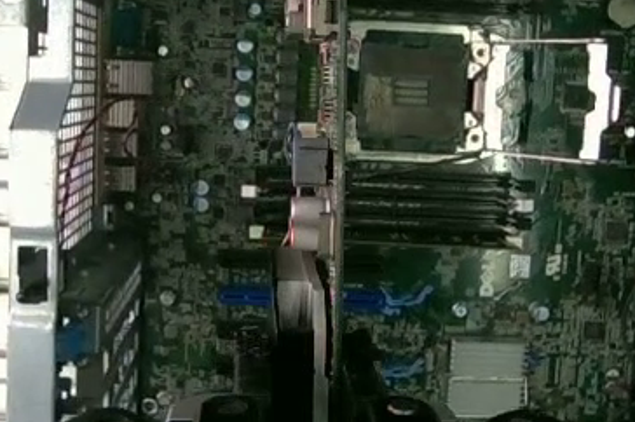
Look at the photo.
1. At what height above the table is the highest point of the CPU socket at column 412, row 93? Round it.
2 cm
